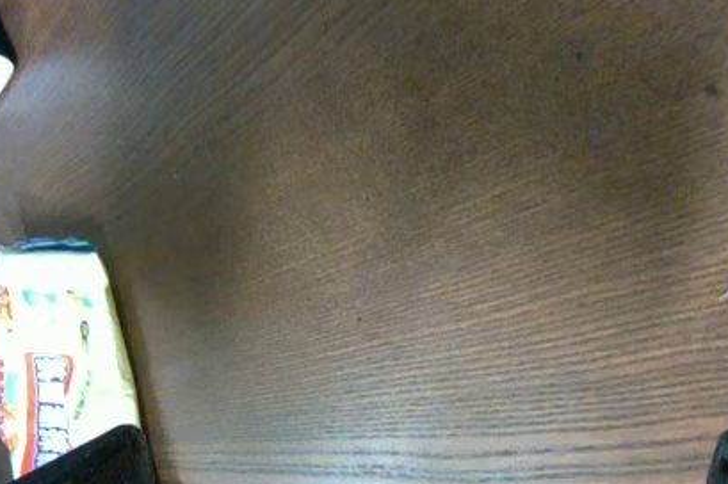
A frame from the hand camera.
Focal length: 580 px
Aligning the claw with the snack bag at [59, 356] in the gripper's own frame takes 9.0 inches to the left and 5.4 inches down.
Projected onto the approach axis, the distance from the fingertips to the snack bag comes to 8.7 inches.
